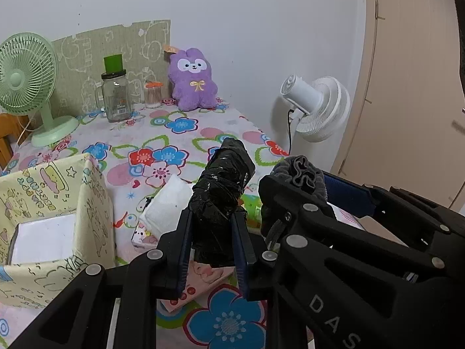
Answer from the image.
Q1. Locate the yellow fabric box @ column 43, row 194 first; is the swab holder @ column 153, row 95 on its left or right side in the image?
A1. Right.

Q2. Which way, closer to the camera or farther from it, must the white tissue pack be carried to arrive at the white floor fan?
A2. Farther.

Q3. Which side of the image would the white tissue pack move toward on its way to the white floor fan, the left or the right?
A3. Right.

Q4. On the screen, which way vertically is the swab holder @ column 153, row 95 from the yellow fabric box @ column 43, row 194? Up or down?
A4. Up.

